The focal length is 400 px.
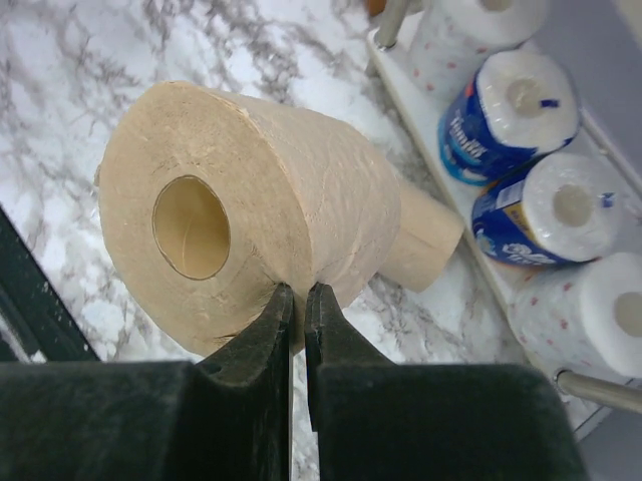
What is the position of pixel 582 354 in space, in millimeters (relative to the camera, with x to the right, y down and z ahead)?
(236, 102, 356)

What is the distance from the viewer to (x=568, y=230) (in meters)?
0.361

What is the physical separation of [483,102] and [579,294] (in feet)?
0.635

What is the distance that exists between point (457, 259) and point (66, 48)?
0.599m

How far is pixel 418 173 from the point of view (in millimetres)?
539

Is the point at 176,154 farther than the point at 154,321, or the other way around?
the point at 154,321

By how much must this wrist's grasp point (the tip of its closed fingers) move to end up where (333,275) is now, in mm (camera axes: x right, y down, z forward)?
(11, -6, 0)

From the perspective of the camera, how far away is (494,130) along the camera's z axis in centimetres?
36.4

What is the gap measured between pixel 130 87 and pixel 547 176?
51.6 centimetres

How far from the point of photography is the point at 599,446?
507mm

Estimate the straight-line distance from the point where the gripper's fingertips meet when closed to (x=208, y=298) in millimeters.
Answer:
39

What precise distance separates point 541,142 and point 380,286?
24.6cm

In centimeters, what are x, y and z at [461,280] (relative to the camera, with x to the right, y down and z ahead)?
(18.3, 5.0, 52.0)

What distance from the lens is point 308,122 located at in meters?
0.165

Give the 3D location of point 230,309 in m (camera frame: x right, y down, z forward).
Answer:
(-0.035, 0.026, 0.151)

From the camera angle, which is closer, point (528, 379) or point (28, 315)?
point (528, 379)

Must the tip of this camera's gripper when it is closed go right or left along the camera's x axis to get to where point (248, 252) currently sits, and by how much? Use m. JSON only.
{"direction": "left", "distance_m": 0.020}

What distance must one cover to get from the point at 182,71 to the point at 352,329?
545 millimetres

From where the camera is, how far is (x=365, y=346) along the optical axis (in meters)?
0.086

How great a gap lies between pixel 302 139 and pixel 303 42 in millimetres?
476

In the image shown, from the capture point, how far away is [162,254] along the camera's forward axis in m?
0.162

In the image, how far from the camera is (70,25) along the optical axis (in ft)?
1.751

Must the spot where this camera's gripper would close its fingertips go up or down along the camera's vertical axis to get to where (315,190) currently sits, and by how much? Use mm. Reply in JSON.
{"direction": "up", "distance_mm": 36}

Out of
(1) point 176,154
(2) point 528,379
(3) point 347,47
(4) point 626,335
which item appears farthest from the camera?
(3) point 347,47

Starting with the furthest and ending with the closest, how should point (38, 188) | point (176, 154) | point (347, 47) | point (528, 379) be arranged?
point (347, 47) → point (38, 188) → point (176, 154) → point (528, 379)

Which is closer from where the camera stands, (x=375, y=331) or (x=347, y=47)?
(x=375, y=331)

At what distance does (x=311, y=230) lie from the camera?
0.131 metres
